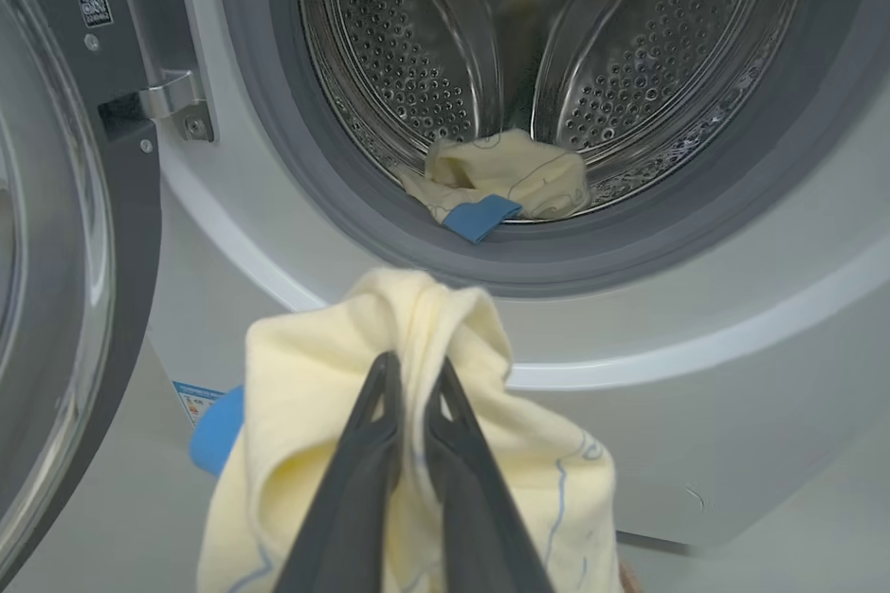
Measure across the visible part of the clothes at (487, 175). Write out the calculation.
Actual size ≈ 14.5 cm
Edges: (397, 178), (586, 172)
Apparent size = √((586 - 397)² + (178 - 172)²) = 189 px
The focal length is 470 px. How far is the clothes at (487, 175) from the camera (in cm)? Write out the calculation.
Distance from the camera = focal length · actual size / apparent size = 470 · 14.5 / 189 = 36.1 cm
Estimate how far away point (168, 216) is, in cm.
30.8
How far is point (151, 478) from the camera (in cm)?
52.0
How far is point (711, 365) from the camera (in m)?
0.318
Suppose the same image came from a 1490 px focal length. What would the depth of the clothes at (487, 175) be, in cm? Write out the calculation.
Distance from the camera = focal length · actual size / apparent size = 1490 · 14.5 / 189 = 114.3 cm
